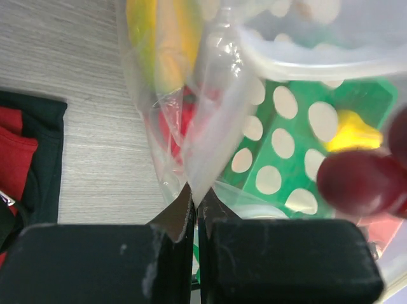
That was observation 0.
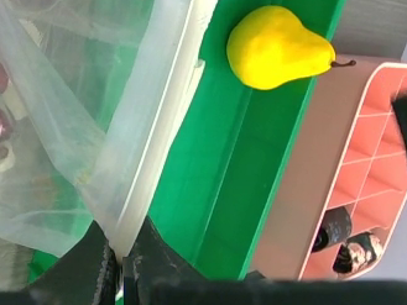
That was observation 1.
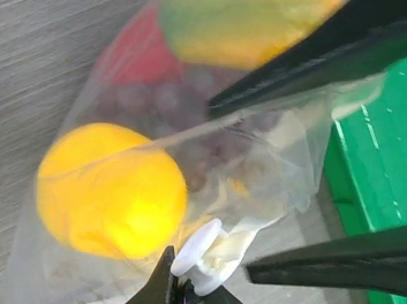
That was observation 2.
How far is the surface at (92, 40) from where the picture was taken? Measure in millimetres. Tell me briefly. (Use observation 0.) The surface at (92, 40) sits about 228 millimetres away.
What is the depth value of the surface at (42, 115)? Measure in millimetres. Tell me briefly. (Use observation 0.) 223 millimetres from the camera.
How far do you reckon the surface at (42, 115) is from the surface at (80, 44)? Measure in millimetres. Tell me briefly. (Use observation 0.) About 73 millimetres.
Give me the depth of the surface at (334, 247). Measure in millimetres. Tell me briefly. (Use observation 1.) Estimated at 686 millimetres.
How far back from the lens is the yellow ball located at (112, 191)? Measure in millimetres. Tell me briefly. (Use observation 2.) 209 millimetres, roughly.
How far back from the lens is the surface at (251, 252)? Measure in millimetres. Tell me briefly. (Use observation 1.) About 530 millimetres from the camera.
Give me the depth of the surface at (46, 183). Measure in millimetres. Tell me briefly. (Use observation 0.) Somewhere near 245 millimetres.
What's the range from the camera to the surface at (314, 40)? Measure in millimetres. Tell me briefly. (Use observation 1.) About 426 millimetres.
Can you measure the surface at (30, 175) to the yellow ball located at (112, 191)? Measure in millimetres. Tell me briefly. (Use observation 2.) My estimate is 162 millimetres.
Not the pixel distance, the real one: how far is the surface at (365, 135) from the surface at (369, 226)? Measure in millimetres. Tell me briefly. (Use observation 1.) 179 millimetres
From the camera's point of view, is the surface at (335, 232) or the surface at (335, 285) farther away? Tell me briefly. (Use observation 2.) The surface at (335, 232) is further.
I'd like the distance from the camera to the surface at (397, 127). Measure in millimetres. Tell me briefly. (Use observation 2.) Estimated at 433 millimetres.
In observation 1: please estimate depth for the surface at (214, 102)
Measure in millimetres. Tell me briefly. Depth: 484 millimetres.
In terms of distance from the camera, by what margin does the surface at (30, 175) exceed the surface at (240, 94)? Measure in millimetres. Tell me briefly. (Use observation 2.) Around 217 millimetres deeper.
